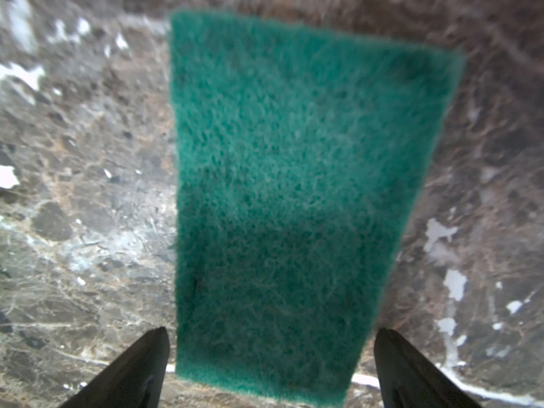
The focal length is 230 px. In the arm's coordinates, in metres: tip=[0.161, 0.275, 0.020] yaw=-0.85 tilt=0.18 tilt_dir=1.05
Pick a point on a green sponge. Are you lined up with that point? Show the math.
Green sponge: pixel (293, 238)
Where the gripper would land: (270, 340)
Gap right in the image ≈ 0.008 m
Gap up in the image ≈ 0.048 m
Image right, in the arm's axes = (cos(yaw), sin(yaw)) = (cos(-0.85), sin(-0.85)) = (0.660, -0.751)
Image up, in the arm's axes = (-sin(yaw), cos(yaw)) = (0.751, 0.660)
Move = gap right · image right + gap up · image up = 0.008 · (0.660, -0.751) + 0.048 · (0.751, 0.660) = (0.041, 0.026) m
New position = tip + move = (0.161, 0.275) + (0.041, 0.026) = (0.202, 0.301) m
Length of the move = √(0.041² + 0.026²) = 0.049 m
Lined up (within 0.02 m)? 0.049 ≥ 0.02, so no
